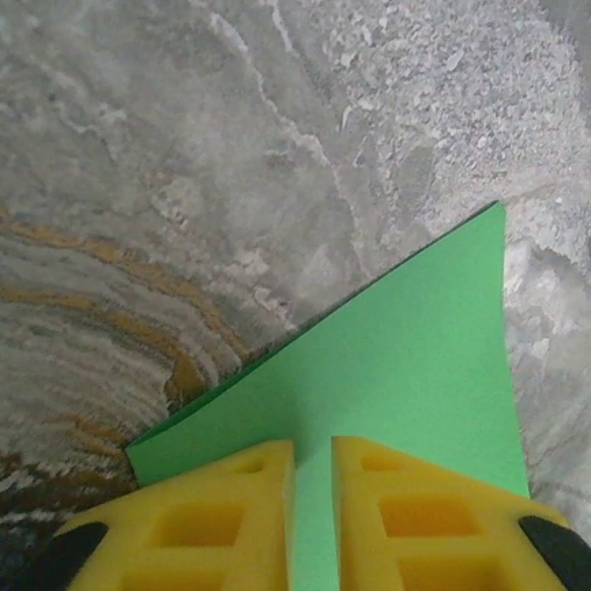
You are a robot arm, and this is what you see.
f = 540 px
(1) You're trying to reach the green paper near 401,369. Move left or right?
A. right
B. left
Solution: A. right
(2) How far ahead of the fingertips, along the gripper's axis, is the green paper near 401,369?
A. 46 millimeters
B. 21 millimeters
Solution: B. 21 millimeters
